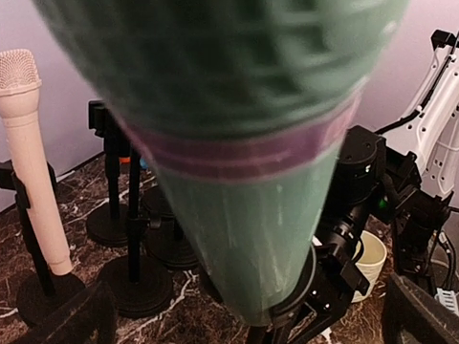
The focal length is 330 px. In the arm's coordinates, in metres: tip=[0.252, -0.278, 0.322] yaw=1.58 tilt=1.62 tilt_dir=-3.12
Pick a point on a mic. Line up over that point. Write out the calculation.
Mic: pixel (14, 77)
Where the gripper would land: below the picture
Offset right in the picture ≈ -0.192 m
Offset up in the picture ≈ 0.153 m
Picture right, in the arm's axes = (cos(yaw), sin(yaw)) = (cos(1.58), sin(1.58)) = (-0.009, 1.000)
Picture up, in the arm's axes = (-sin(yaw), cos(yaw)) = (-1.000, -0.009)
Move = offset right × picture right + offset up × picture up = -0.192 × (-0.009, 1.000) + 0.153 × (-1.000, -0.009) = (-0.151, -0.193) m
Goal = tip + move = (0.252, -0.278) + (-0.151, -0.193) = (0.101, -0.471) m
Distance to move = √((-0.151)² + (-0.193)²) = 0.245 m
Already lined up (within 0.02 m)? 0.245 ≥ 0.02, so no
